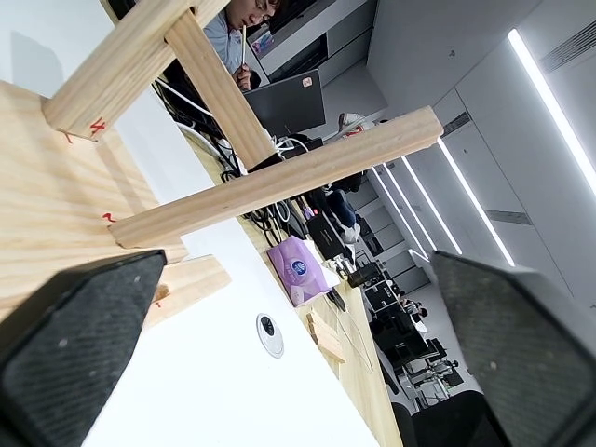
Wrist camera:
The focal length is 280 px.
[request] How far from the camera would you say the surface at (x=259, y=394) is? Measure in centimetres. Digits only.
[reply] 27.2
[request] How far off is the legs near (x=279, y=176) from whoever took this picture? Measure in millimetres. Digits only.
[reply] 174
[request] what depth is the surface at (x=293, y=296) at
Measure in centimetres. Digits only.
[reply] 50.2
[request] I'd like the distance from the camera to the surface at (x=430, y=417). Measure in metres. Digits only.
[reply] 1.158
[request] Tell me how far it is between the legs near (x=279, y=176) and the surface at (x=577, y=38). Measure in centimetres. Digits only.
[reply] 290.1
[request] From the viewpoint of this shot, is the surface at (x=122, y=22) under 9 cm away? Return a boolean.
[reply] false
